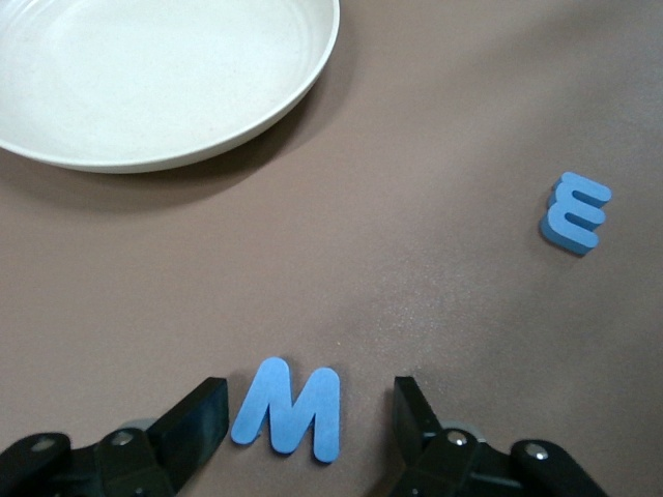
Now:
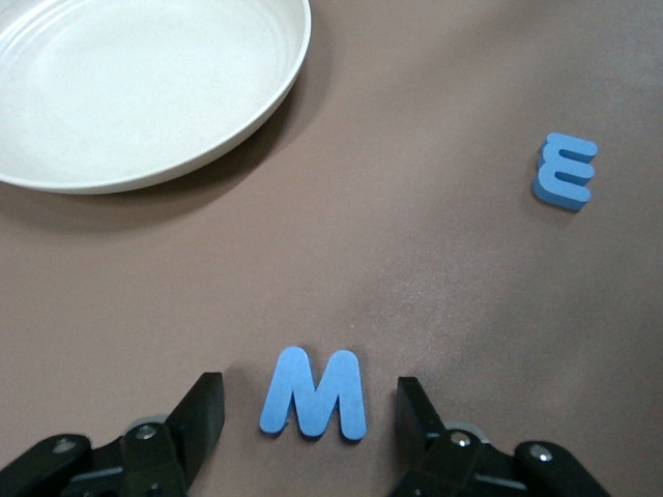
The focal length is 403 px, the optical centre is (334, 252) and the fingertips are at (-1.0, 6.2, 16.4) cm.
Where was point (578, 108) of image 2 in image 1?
[597, 149]
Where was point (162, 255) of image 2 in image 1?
[155, 244]
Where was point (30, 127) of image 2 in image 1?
[37, 93]
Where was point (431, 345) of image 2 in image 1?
[416, 373]
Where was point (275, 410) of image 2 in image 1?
[248, 421]
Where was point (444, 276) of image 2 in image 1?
[439, 305]
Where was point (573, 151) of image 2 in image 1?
[586, 194]
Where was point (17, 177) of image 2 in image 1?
[15, 144]
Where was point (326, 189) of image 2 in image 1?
[332, 199]
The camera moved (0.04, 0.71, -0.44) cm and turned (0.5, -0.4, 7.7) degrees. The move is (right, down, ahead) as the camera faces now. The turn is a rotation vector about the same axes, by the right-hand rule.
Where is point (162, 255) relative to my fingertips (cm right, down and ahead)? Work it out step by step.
In image 1: (155, 244)
Lens distortion: small
Corrected for the turn = (155, 244) rotated by (-0.5, 0.4, -7.7) degrees = (159, 271)
Shift in y = 271 − 255 = 16 px
Pixels from centre = 271 − 252 = 19 px
Depth = (focal length × move down − pixels from centre × move ahead) / shift = (403 × 0.71 − 19 × (-0.44)) / 16 = (286.13 − (-8.36)) / 16 = 294.49 / 16 = 18.4 cm
Right of the camera = (x − centre x) × depth / focal length = (162 − 334) × 18.4 / 403 = -7.9 cm
Down from the camera = (y − centre y) × depth / focal length = (255 − 252) × 18.4 / 403 = 0.1 cm
Offset = (right, down, depth) − fingertips = (-7.9, 0.1, 18.4) − (-1.0, 6.2, 16.4) = (-6.9, -6.1, 2.0) cm
Between the fingers? no
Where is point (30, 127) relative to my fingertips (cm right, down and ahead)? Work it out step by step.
In image 1: (37, 93)
Lens distortion: small
Corrected for the turn = (37, 93) rotated by (-0.5, 0.4, -7.7) degrees = (24, 138)
Shift in y = 138 − 127 = 11 px
Pixels from centre = 138 − 252 = -114 px
Depth = (focal length × move down − pixels from centre × move ahead) / shift = (403 × 0.71 − (-114) × (-0.44)) / 11 = (286.13 − 50.16) / 11 = 235.97 / 11 = 21.5 cm
Right of the camera ≈ -16.4 cm
Down from the camera ≈ -6.8 cm
Offset = (right, down, depth) − fingertips = (-16.4, -6.8, 21.5) − (-1.0, 6.2, 16.4) = (-15.4, -13.0, 5.1) cm
Between the fingers? no
